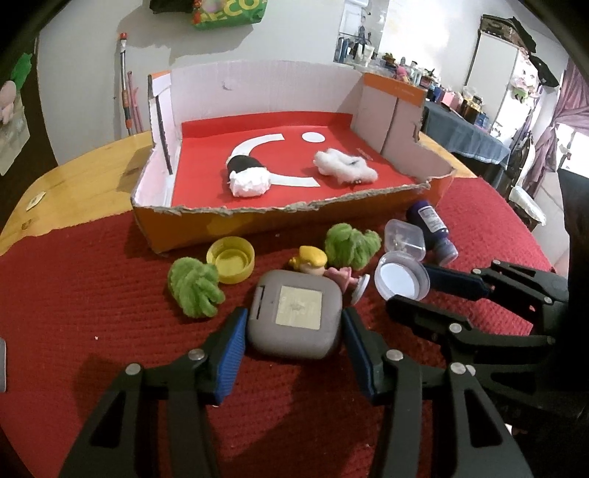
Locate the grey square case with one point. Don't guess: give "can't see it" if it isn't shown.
295,318

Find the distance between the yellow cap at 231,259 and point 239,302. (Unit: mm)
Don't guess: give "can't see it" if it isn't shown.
30

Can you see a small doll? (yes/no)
yes

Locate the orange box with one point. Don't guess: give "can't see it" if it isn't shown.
258,221

